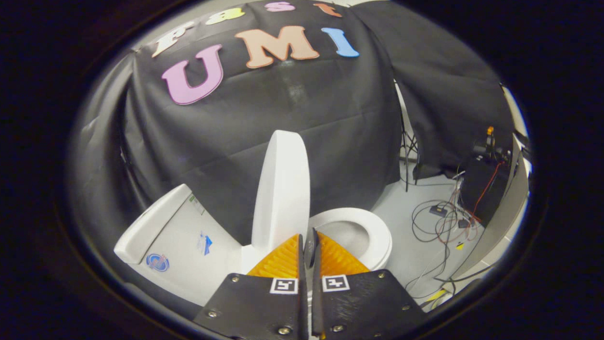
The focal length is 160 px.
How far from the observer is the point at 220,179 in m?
0.649

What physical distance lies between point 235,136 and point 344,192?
0.634 metres

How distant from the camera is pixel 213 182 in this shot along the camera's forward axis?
64.3 centimetres

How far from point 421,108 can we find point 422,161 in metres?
0.499

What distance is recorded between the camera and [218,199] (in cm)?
67.1

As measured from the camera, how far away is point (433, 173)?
39.74 inches

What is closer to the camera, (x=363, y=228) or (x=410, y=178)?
(x=363, y=228)

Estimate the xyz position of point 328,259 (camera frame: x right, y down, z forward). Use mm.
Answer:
(18, 70, 90)

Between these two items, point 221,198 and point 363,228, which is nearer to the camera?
point 363,228

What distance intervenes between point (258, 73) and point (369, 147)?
27.71 inches

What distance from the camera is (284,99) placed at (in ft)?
2.072

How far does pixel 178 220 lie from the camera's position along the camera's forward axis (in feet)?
0.829

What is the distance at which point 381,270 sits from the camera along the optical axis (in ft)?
0.207

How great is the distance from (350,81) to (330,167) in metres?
0.544

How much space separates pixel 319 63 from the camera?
0.611m

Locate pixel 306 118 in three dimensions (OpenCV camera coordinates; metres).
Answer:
(0.020, -0.270, 0.679)

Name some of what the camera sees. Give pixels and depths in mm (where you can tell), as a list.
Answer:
- tank (185, 237): 242 mm
- pale wall panel (503, 222)
- white toilet lid (281, 189)

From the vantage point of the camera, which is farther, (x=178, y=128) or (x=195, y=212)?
(x=178, y=128)
